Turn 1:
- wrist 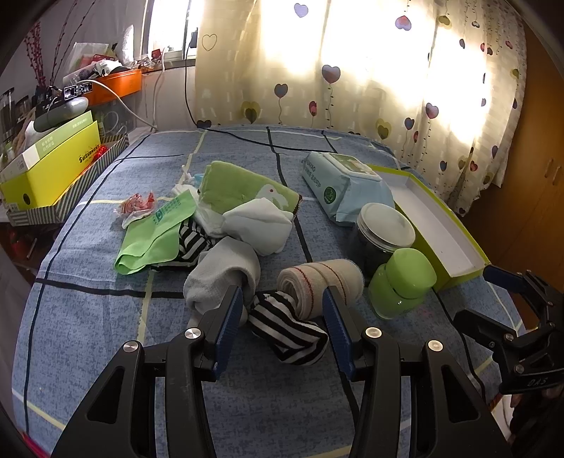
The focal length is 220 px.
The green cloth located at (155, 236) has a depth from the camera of 20.9 cm.
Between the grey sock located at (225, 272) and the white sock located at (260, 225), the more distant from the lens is the white sock.
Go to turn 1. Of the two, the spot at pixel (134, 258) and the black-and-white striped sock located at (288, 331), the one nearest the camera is the black-and-white striped sock located at (288, 331).
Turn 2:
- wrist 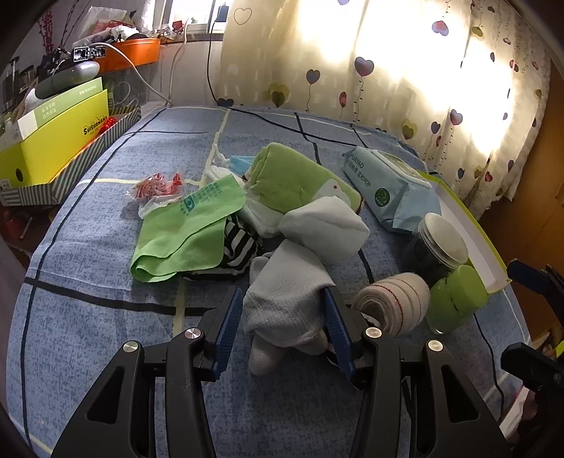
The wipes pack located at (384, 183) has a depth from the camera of 24.7 cm.
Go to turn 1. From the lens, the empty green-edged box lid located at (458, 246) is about 30.4 cm away.
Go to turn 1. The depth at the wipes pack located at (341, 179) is 26.8 cm.
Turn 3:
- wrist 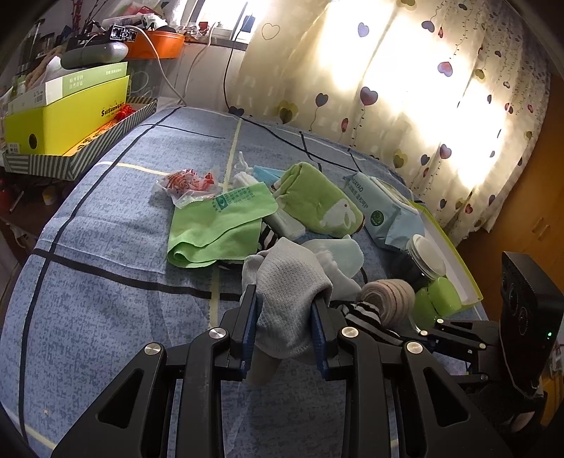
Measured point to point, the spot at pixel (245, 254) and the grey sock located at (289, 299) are 8.3 cm apart.
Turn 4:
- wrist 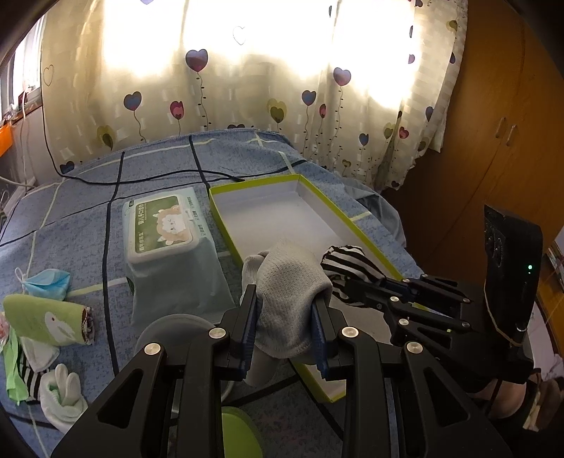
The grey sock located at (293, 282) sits 11.1 cm from the camera.
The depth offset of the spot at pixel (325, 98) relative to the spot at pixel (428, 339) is 47.0 cm.
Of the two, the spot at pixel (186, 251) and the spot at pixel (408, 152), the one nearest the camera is the spot at pixel (186, 251).
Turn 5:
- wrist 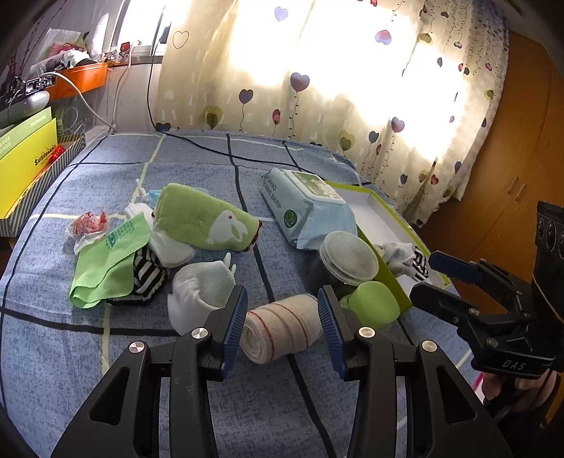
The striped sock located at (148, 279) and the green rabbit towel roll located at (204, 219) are 8.2 cm apart.
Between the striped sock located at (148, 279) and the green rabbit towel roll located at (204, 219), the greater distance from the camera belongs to the green rabbit towel roll.
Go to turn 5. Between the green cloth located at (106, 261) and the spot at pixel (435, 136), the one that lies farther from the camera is the spot at pixel (435, 136).
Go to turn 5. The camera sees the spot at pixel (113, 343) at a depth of 12.9 cm.
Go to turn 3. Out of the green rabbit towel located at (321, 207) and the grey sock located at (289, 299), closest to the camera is the grey sock.
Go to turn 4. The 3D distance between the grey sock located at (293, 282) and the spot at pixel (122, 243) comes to 23.9 cm.
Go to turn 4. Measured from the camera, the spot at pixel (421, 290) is 15.1 cm away.
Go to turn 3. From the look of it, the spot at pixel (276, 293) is 11.2 cm from the camera.
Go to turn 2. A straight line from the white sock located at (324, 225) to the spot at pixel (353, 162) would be 20.0 cm long.
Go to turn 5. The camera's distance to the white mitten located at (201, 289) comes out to 16.4 cm.
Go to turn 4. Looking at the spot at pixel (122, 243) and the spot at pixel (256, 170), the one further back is the spot at pixel (256, 170).
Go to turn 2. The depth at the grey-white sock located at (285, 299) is 12.1 cm.
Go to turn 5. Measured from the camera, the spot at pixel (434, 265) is 16.9 cm away.
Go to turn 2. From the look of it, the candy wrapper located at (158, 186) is 18.8 cm from the camera.
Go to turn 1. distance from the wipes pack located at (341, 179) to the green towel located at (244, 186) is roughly 12.8 cm
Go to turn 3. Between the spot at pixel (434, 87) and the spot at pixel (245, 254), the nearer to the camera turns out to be the spot at pixel (245, 254).
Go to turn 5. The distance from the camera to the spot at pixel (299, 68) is 51.4 cm.
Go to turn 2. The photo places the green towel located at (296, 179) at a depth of 18.7 cm.
